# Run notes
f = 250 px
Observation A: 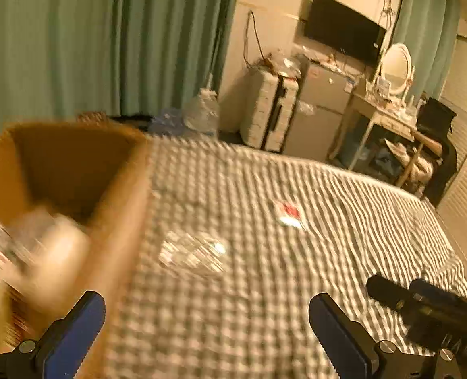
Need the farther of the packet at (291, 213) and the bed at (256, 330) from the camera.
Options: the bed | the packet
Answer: the packet
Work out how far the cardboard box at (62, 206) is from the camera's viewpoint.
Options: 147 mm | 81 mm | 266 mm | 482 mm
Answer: 266 mm
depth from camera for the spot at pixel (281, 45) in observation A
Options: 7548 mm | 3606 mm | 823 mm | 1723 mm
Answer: 1723 mm
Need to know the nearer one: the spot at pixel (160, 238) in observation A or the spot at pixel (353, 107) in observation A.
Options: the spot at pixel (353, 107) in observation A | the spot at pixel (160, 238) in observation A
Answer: the spot at pixel (160, 238) in observation A
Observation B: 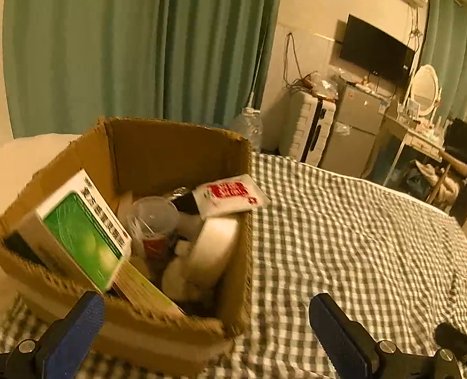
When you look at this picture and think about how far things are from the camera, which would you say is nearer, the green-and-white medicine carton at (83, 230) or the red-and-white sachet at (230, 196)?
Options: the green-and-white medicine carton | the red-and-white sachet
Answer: the green-and-white medicine carton
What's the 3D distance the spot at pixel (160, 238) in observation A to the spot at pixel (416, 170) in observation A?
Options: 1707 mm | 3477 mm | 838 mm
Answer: 1707 mm
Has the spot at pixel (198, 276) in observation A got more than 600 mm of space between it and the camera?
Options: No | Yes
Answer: No
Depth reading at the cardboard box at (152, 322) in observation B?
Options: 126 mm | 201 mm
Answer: 126 mm
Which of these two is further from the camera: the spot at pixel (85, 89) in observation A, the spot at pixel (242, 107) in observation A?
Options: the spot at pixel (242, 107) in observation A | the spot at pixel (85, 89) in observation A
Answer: the spot at pixel (242, 107) in observation A
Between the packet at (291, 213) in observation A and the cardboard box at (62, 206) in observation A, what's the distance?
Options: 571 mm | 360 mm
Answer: 360 mm
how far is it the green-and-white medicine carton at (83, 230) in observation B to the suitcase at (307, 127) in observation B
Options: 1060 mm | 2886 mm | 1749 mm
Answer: 1749 mm
